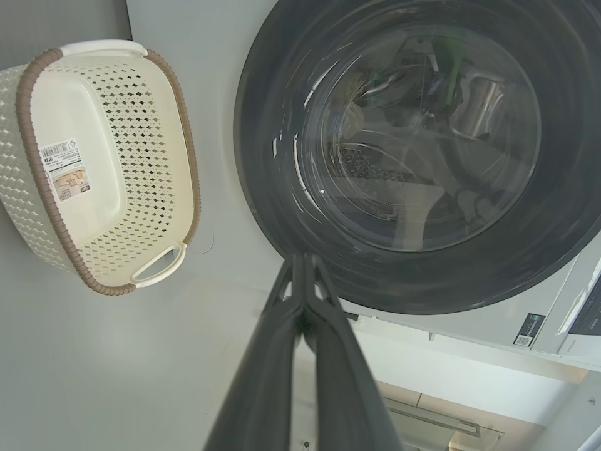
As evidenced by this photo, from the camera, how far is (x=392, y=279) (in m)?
0.474

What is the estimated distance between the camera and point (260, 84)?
40.1 cm

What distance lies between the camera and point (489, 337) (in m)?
0.487

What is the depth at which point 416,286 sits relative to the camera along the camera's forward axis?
46.4 centimetres

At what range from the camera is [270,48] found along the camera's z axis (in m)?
0.376

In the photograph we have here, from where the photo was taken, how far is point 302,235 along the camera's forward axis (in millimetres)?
494

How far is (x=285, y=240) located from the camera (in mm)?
485

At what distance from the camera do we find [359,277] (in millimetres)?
484
